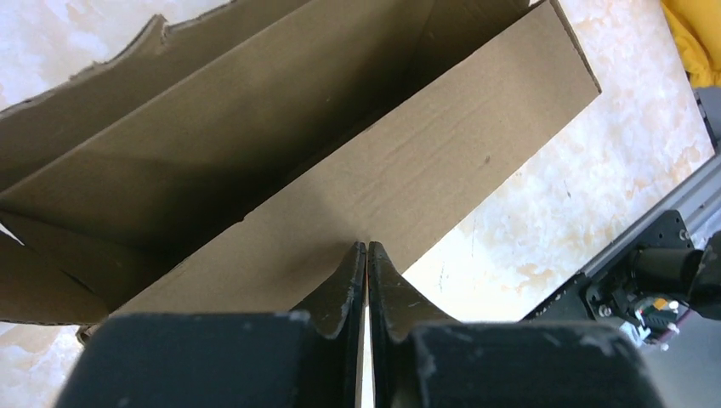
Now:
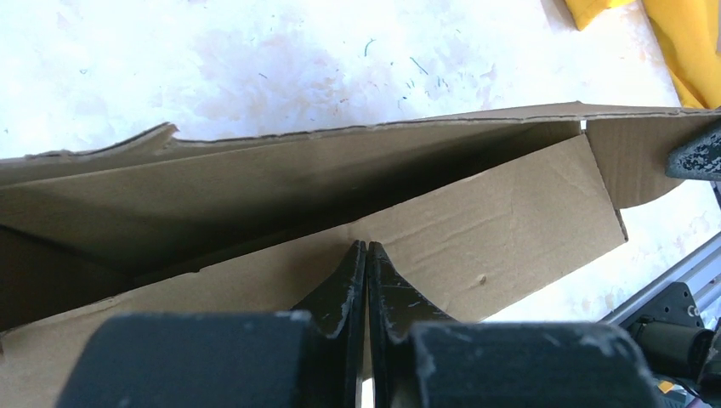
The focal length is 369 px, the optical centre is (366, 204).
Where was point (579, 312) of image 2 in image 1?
[582, 246]
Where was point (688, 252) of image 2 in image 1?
[679, 181]
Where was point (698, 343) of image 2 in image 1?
[689, 262]
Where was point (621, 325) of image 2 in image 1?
[619, 253]
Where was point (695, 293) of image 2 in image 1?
[687, 218]
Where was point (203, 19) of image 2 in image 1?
out of view
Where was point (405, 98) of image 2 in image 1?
hidden
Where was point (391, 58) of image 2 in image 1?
hidden
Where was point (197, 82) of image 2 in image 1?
hidden
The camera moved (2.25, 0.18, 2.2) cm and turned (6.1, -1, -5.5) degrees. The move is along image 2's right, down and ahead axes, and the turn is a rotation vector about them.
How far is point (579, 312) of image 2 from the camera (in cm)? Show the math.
Same point in image 1: (582, 246)
Lens distortion: small
Without the rotation = (582, 246) rotated by (-6.1, 1, 5.5) degrees = (588, 309)
Shift in x = 588 − 579 = 9 px, too small to triangulate
Depth by eye ≈ 40.3 cm
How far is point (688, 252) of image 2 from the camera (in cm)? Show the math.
Same point in image 1: (679, 181)
Lens distortion: small
Without the rotation = (679, 181) rotated by (-6.1, 1, 5.5) degrees = (690, 251)
Shift in x = 690 − 688 = 2 px, too small to triangulate
Depth by eye ≈ 47.4 cm
